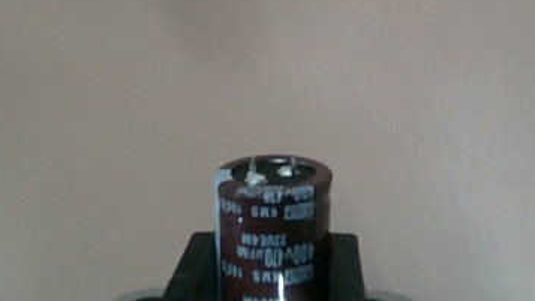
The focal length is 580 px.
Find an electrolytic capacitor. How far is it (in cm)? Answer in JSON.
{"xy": [270, 258], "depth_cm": 13.2}
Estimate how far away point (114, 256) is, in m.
0.309
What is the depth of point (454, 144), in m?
0.289
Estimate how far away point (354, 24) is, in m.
0.281
